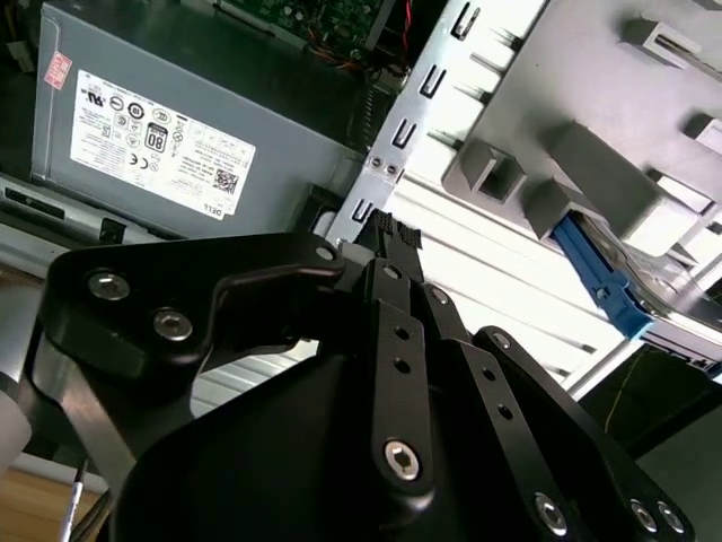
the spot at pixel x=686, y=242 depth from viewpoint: 37.7 centimeters.
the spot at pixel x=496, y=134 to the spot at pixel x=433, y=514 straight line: 32.1 centimeters.
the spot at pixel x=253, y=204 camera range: 21.1 centimeters.
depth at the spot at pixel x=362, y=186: 18.8 centimeters.
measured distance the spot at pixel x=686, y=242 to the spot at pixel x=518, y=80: 20.9 centimeters.
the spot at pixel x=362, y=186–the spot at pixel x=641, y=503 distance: 14.1 centimeters.
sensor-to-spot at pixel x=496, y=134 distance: 33.9 centimeters.
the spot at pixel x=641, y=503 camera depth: 8.1 centimeters.
